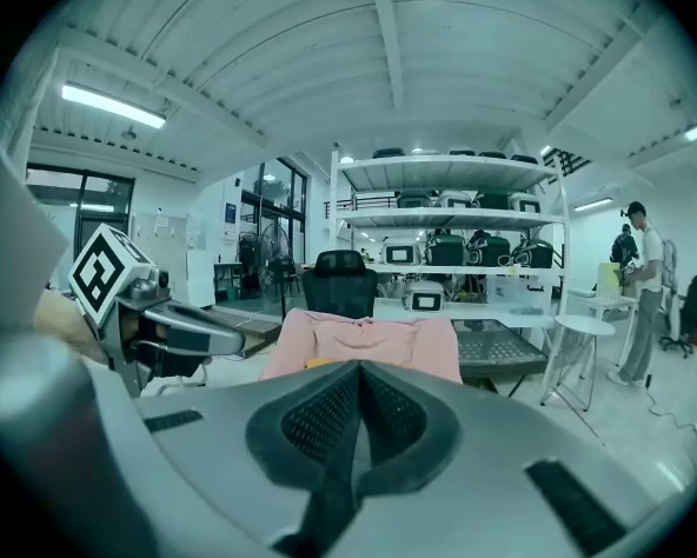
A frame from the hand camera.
A straight line from the spot at pixel (240, 137) to the seat @ (367, 338) would be two hundred eighty-seven centimetres long.
The image puts the spot at pixel (503, 167) at a depth of ninety-nine centimetres.
The spot at pixel (392, 115) and the spot at pixel (225, 366) are three hundred fifty-eight centimetres apart.
From where the picture was taken, the spot at pixel (392, 115) is about one hundred fifty-eight centimetres away.
Measured from the camera, the spot at pixel (197, 252) is two hundred seventy-five centimetres away.
Between the spot at pixel (240, 137) and the seat @ (367, 338), the nearer to the camera turns out to be the seat @ (367, 338).
The vector from the spot at pixel (484, 223) to the spot at pixel (197, 252) has a length of four hundred twenty-nine centimetres.
